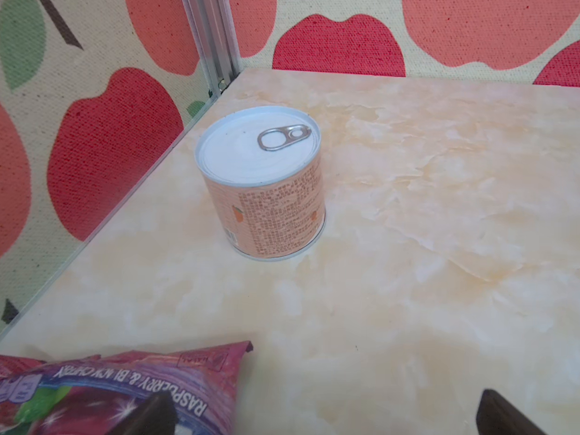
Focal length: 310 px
**Question:** does the snack bag located at (30, 407) fall within 10 inches of gripper tips
Reply YES or NO.
**Answer:** YES

